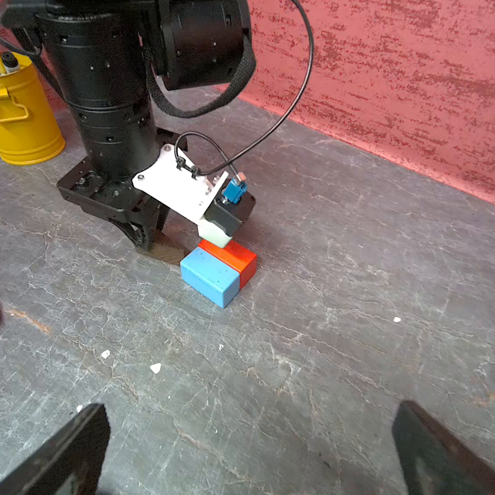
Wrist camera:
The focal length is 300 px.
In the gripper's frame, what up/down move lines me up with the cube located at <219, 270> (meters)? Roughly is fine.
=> In the tool frame, the vertical correction needed to align with the cube located at <219, 270> is 0.06 m down.
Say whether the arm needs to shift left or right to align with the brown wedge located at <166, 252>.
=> Relative to the gripper, the brown wedge located at <166, 252> is on the left.
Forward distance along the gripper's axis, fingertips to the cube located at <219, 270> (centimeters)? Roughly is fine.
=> Moving straight along its axis, the tool tip reaches the level of the cube located at <219, 270> after 20 cm.
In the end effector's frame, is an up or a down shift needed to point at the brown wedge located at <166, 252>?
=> In the gripper frame, the vertical direction toward the brown wedge located at <166, 252> is down.
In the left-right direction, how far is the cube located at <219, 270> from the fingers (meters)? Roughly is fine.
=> With respect to the gripper tips, the lateral displacement of the cube located at <219, 270> is 0.03 m to the left.
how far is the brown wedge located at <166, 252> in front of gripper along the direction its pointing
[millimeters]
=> In the gripper's forward direction, the gap from the tips to the brown wedge located at <166, 252> measures 251 mm.
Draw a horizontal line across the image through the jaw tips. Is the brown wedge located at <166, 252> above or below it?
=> The brown wedge located at <166, 252> appears above the jaw tips in the image.
